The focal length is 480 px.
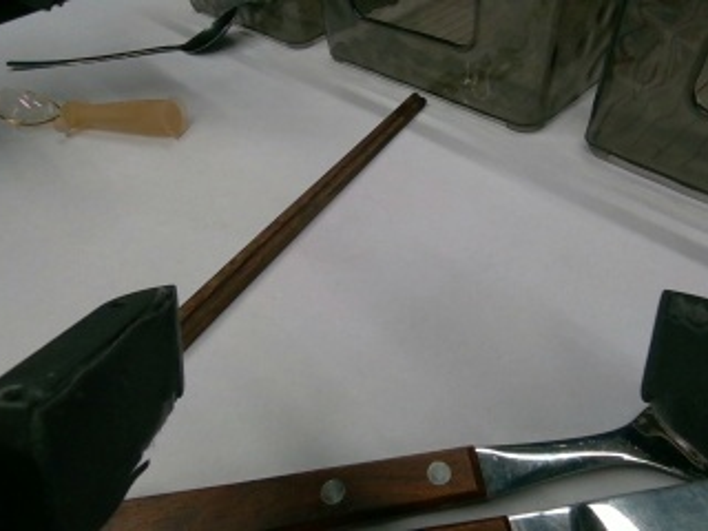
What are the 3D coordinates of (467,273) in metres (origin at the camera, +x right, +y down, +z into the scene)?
(0.041, 0.003, 0.172)

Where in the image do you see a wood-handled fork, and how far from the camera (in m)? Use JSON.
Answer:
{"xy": [392, 483], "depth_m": 0.119}

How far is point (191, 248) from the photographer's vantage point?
0.663ft

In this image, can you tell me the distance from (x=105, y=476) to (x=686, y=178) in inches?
8.16

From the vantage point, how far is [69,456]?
0.191 feet

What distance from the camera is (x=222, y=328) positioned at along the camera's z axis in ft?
0.56

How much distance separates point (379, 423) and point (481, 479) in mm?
33

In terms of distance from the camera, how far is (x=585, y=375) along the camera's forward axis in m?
0.14

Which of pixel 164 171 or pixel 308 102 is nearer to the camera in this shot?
pixel 164 171

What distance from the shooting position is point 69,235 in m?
0.22

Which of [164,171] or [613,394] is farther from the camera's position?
[164,171]

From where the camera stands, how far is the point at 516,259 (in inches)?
6.80

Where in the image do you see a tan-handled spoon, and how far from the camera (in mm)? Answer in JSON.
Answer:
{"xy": [120, 118], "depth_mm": 264}

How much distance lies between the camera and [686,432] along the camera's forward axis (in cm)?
7.5

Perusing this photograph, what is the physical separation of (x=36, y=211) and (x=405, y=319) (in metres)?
0.20

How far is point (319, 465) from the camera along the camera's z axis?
13.4cm

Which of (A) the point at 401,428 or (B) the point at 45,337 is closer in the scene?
(A) the point at 401,428

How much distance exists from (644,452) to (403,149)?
15.6 centimetres

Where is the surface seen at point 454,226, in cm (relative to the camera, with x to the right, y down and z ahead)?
(4.0, -1.5, 18.8)
